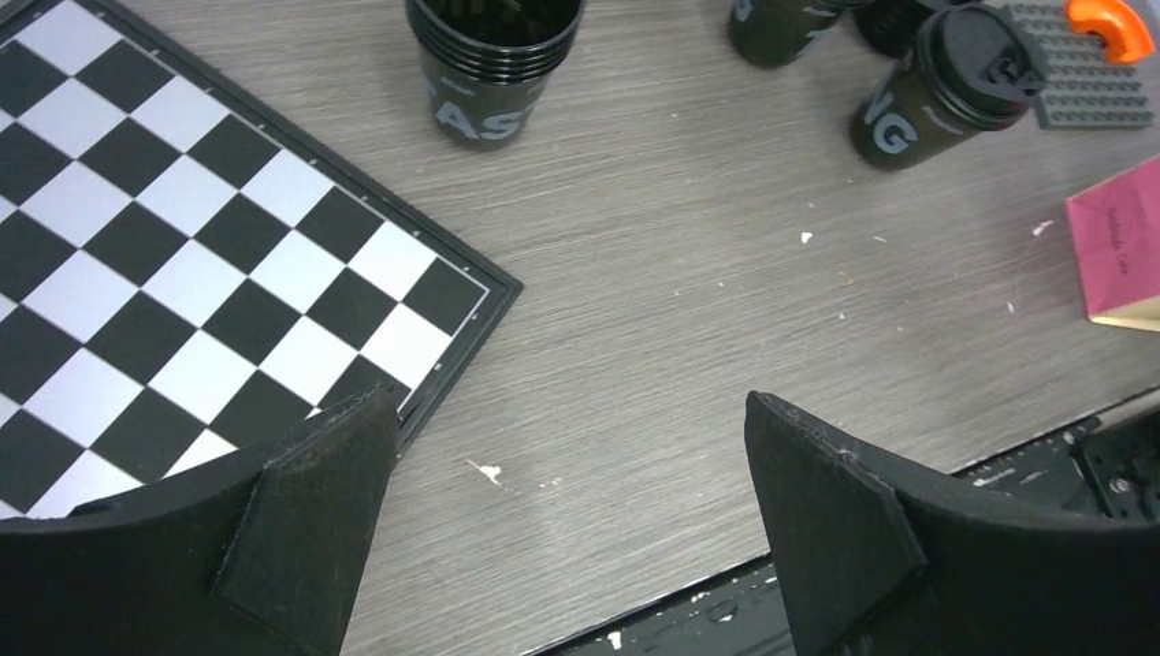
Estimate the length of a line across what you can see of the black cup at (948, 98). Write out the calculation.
Physical span: about 7.4 cm
Endpoints: (900, 60), (989, 130)
Span in the image = sqrt((989 - 900)^2 + (130 - 60)^2) = 113 px
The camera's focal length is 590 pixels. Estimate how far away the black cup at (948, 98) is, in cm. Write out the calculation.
Depth = focal length * physical span / span in the image = 590 * 7.4 / 113 = 38.6 cm
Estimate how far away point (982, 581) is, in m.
0.063
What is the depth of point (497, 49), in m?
0.275
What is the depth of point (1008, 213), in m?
0.489
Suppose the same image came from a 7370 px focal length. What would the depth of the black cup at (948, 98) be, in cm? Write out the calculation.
Depth = focal length * physical span / span in the image = 7370 * 7.4 / 113 = 482.6 cm
